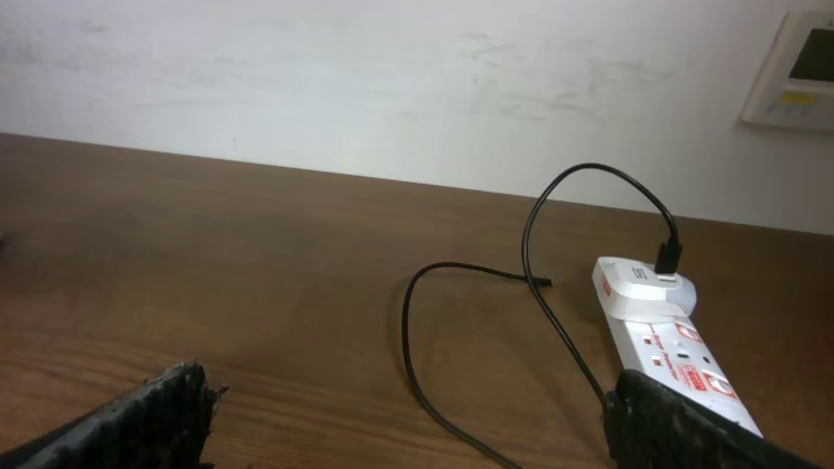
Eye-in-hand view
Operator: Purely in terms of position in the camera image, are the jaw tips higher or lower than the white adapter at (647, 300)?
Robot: lower
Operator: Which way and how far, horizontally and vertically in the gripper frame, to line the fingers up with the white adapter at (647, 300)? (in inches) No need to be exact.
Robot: right 7 / down 5
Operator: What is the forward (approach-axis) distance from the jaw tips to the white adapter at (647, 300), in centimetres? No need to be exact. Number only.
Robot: 21
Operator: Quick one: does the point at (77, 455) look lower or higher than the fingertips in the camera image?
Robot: lower
